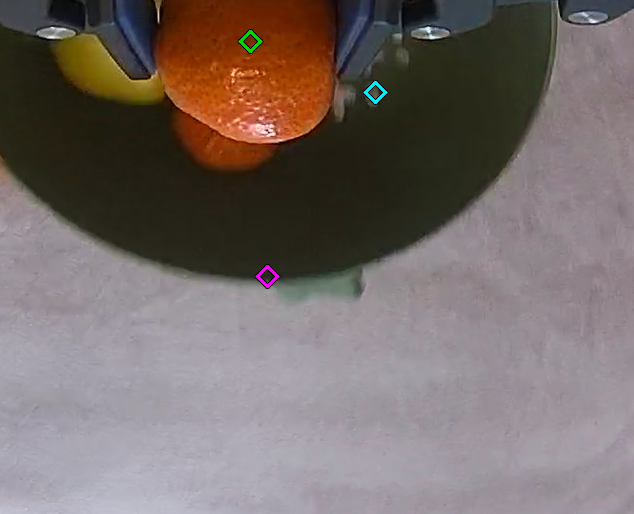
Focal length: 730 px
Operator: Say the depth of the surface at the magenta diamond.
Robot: Somewhere near 0.272 metres.
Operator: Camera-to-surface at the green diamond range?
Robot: 0.131 metres.
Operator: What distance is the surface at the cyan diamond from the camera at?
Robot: The depth is 0.296 metres.
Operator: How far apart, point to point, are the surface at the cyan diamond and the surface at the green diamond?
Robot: I get 0.171 metres.
